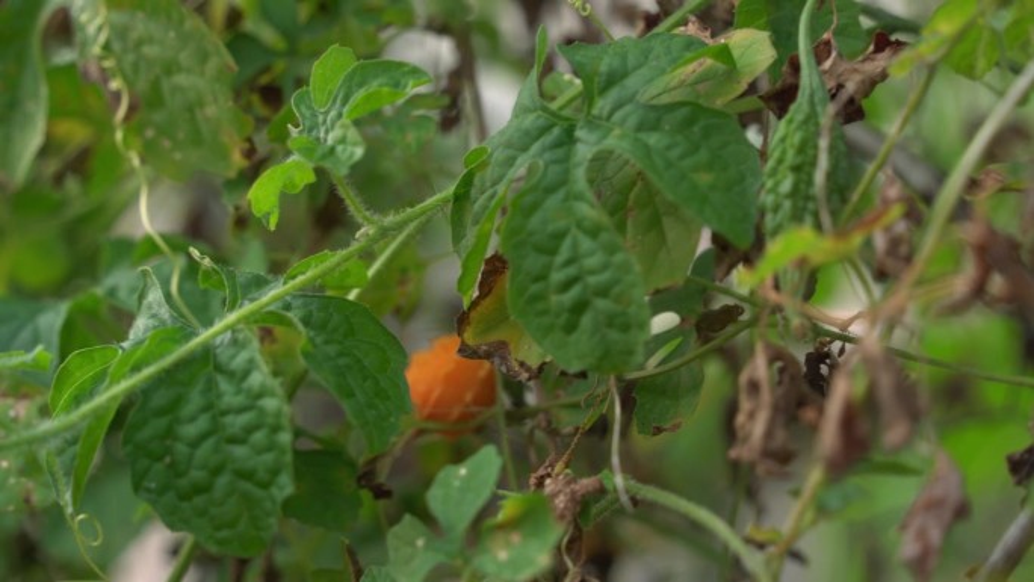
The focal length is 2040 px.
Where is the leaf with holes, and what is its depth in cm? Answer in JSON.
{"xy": [566, 207], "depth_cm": 46.7}
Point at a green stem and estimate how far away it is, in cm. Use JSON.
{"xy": [889, 144], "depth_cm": 45.1}
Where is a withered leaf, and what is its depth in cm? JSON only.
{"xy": [838, 76], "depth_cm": 49.8}
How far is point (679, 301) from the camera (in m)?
0.55
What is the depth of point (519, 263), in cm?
46.7
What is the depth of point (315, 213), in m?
0.73
